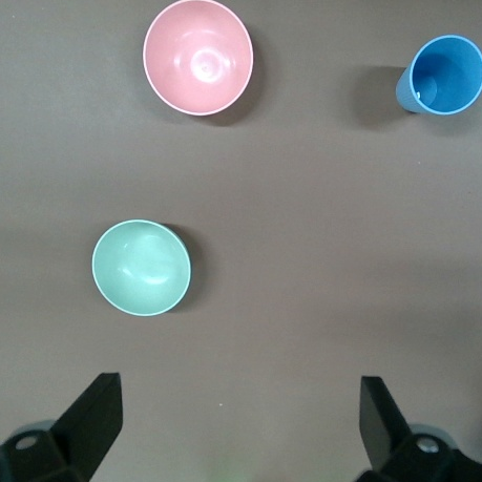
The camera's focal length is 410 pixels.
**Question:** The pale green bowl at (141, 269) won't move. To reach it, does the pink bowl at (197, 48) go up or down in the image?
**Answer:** down

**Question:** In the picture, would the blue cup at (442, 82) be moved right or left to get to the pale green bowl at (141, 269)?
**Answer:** left

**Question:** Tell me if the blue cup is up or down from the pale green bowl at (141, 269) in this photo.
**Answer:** up

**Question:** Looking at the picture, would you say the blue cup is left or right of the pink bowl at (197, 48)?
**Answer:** right

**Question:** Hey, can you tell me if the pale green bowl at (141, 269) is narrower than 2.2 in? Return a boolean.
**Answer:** false

